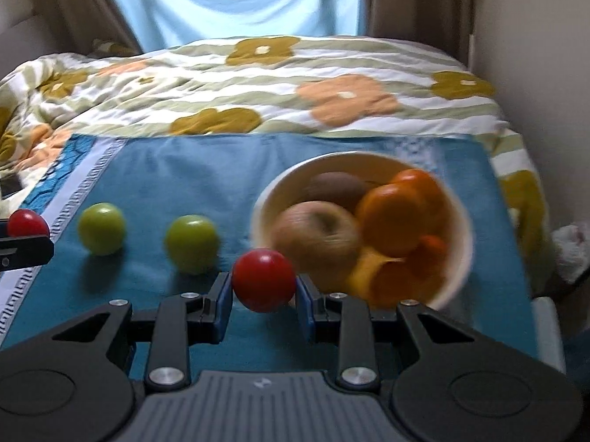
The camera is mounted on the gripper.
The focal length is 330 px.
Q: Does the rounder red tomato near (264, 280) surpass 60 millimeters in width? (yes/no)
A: No.
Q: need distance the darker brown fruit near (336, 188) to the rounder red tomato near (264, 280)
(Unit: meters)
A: 0.196
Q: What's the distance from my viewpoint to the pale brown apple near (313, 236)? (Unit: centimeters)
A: 22.8
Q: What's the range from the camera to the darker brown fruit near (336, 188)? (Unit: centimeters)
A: 30.6
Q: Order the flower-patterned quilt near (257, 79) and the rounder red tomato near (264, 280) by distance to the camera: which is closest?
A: rounder red tomato
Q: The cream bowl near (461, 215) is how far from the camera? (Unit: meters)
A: 0.269
